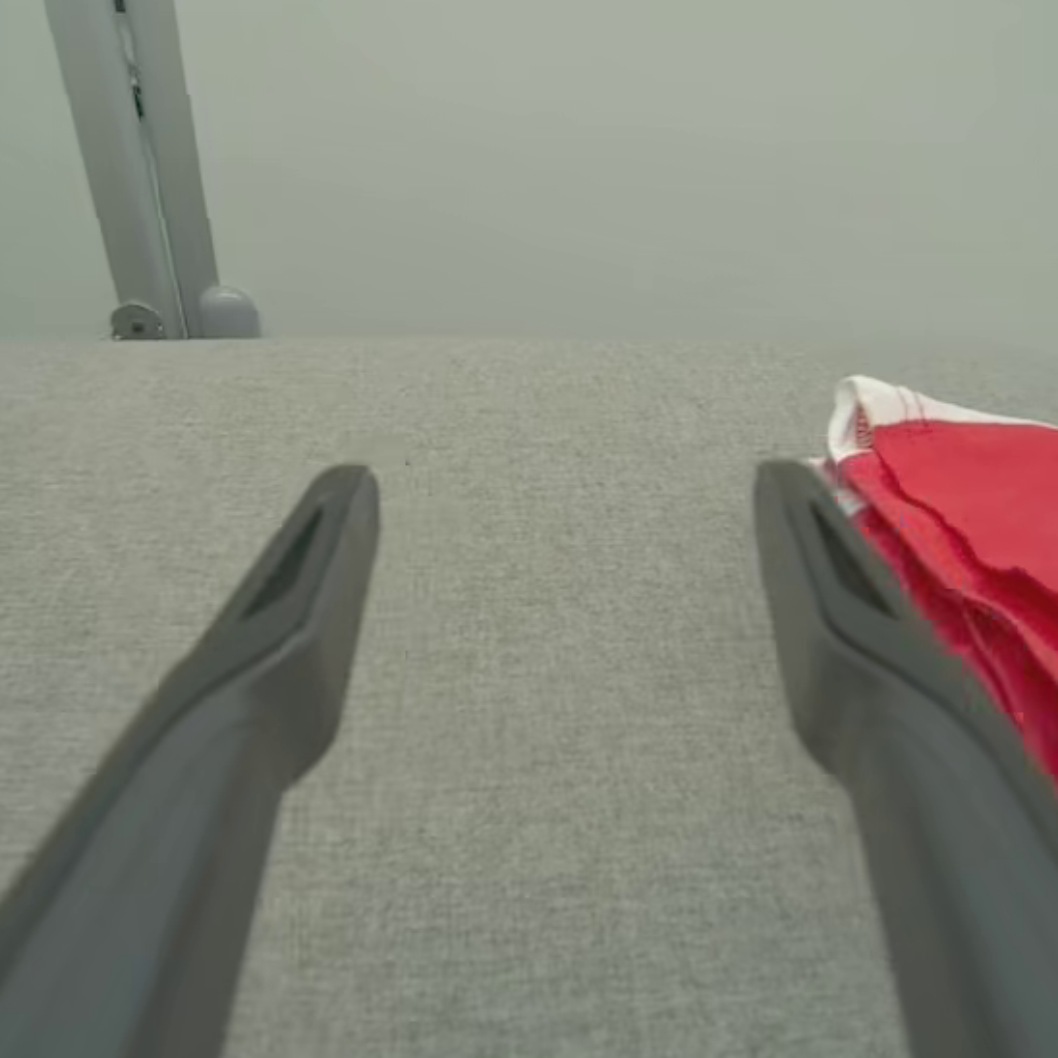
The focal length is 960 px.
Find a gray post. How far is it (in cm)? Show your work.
Location: (105, 53)
Endpoints: (55, 44), (176, 18)
Span in the image = sqrt((176 - 55)**2 + (44 - 18)**2) = 124 px
Actual span ~ 7.6 cm
Distance = focal length * actual span / span in the image = 960 * 7.6 / 124 = 58.8 cm
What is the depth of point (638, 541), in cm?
27.5
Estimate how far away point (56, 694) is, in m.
0.217
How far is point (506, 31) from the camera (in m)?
0.605
